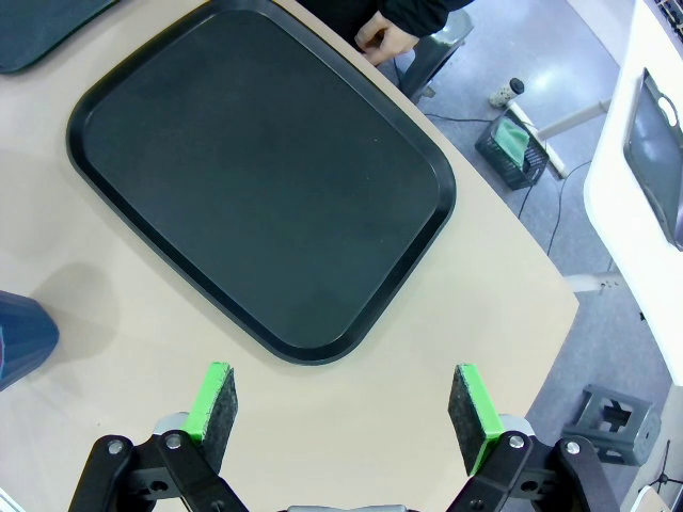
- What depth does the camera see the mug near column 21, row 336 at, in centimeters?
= 18.8
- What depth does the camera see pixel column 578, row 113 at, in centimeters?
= 134.6
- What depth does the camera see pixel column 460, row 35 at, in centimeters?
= 105.4
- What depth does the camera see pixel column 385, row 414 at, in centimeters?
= 35.9
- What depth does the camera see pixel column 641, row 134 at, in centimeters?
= 58.6
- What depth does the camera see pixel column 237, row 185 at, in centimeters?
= 33.0
